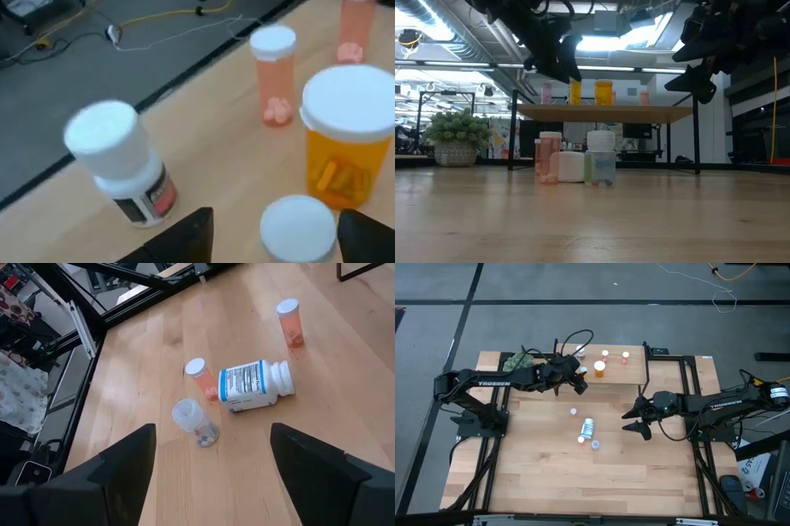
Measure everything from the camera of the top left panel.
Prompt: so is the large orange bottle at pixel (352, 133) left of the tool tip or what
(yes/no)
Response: no

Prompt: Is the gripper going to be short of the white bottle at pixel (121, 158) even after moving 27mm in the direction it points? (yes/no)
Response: yes

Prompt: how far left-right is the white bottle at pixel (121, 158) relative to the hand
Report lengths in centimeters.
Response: My estimate is 6.7cm left.

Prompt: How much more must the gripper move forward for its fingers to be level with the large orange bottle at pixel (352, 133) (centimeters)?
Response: 3.1cm along the approach axis.

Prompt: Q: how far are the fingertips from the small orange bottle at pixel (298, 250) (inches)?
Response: Approximately 0.4in.

